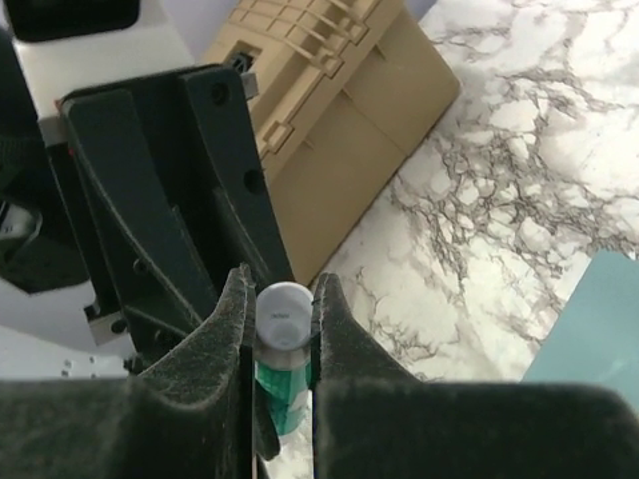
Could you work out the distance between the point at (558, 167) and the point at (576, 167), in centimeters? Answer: 1.7 centimeters.
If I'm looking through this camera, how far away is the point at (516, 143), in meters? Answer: 0.530 meters.
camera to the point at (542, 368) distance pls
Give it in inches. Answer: 16.5 inches.
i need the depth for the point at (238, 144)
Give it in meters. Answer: 0.182 meters.
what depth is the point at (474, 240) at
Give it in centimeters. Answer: 51.6 centimeters.
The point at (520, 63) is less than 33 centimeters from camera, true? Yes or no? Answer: No.
